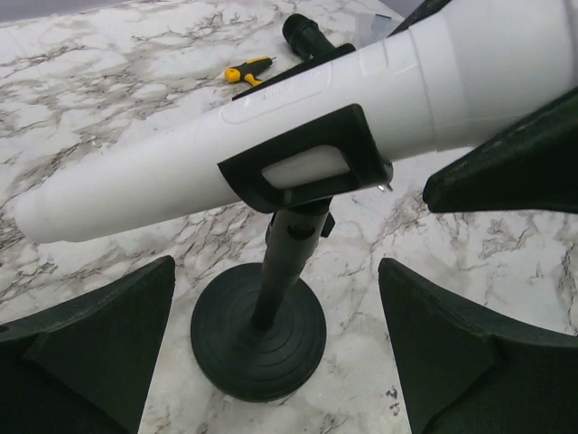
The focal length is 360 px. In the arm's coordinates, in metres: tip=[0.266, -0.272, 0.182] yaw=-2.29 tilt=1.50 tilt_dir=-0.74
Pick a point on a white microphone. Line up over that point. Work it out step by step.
White microphone: pixel (450, 80)
Where the gripper would land: (275, 266)
Offset right in the image ≈ 0.027 m
Offset up in the image ≈ 0.004 m
Image right, in the arm's axes = (cos(yaw), sin(yaw)) = (cos(-2.29), sin(-2.29)) = (-0.659, -0.752)
Image up, in the arm's axes = (-sin(yaw), cos(yaw)) = (0.752, -0.659)
Move = offset right · image right + offset up · image up = 0.027 · (-0.659, -0.752) + 0.004 · (0.752, -0.659) = (-0.015, -0.023) m
Target = tip + move = (0.266, -0.272) + (-0.015, -0.023) = (0.251, -0.295) m
Distance to move = √((-0.015)² + (-0.023)²) = 0.027 m
Already lined up (within 0.02 m)? 0.027 ≥ 0.02, so no
